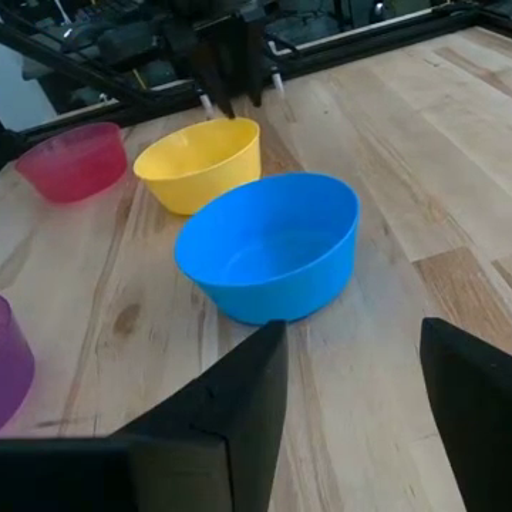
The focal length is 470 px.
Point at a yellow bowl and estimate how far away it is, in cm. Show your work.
Position in the image: (212, 172)
Opposite edges: (151, 190), (259, 131)
Apparent span = √((259 - 151)² + (190 - 131)²) = 123 px
Real span ≈ 10.7 cm
Depth = focal length · real span / apparent span = 470 · 10.7 / 123 = 40.9 cm
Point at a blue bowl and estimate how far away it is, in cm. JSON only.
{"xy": [266, 243], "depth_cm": 35.1}
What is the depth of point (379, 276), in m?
0.301
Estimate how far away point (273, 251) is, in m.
0.345
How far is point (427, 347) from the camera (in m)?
0.101
